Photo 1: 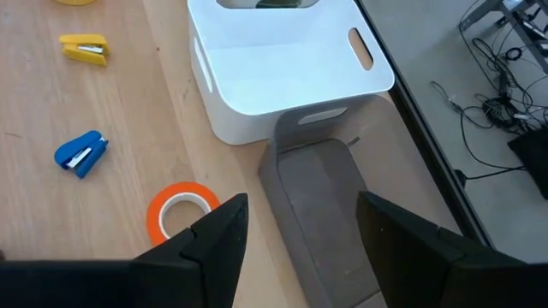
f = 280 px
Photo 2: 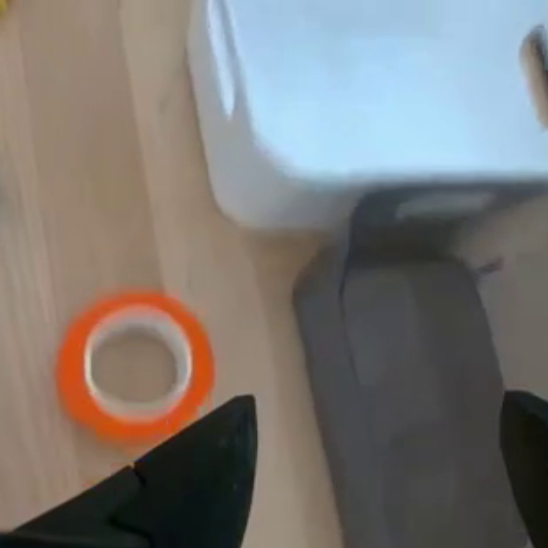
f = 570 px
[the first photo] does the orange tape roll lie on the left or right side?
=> left
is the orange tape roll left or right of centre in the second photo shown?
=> left
